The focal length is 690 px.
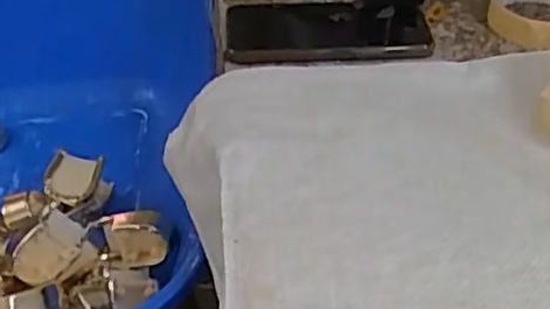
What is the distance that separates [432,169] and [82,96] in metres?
0.605

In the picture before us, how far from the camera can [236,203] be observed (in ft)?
1.390

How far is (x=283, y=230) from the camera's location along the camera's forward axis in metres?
0.405

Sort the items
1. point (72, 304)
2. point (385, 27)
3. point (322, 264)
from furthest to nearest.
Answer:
point (385, 27) > point (72, 304) > point (322, 264)

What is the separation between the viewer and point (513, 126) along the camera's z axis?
0.461 m

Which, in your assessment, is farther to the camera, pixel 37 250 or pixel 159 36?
pixel 159 36

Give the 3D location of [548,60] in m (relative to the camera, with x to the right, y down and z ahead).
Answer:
(0.211, -0.073, 0.521)

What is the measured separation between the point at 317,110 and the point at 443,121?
9.0 cm

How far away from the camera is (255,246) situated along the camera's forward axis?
15.77 inches

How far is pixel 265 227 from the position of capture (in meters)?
0.408

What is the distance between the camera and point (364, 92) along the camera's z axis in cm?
50.6

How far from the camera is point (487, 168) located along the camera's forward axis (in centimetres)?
43.7

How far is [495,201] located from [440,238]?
0.154ft

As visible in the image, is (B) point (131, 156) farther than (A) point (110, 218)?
Yes

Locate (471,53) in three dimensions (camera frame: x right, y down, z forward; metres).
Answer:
(0.163, -0.084, 0.564)

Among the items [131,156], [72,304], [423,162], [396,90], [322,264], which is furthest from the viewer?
[131,156]

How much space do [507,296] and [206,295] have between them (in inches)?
38.72

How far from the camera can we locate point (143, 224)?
2.070 ft

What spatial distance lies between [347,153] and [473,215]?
9.7 cm

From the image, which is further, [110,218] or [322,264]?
[110,218]

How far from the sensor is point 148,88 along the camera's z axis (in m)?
0.902

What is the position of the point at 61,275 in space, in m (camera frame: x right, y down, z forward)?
(-0.187, 0.108, 0.622)
